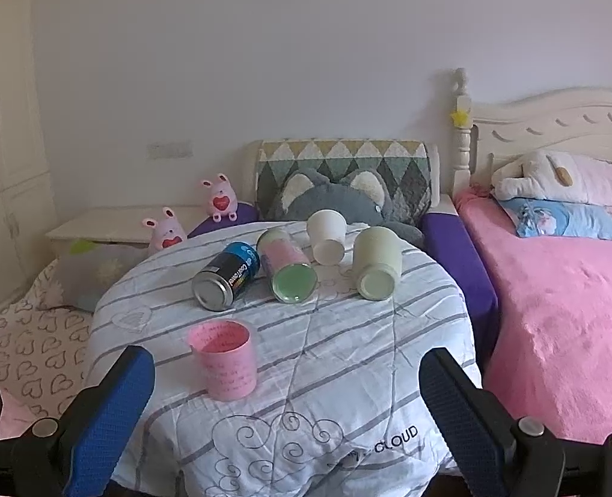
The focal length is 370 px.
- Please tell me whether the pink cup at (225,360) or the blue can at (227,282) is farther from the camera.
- The blue can.
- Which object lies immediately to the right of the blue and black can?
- A pink and green cylindrical container
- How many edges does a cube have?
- A cube has twelve edges.
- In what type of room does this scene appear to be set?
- The scene appears to be set in a bedroom.
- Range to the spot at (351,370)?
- 38.1 centimetres.
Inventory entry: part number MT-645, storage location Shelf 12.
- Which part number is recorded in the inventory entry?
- The recorded part number is MT-645.
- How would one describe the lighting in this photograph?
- The lighting is soft and rather dim, without harsh shadows.
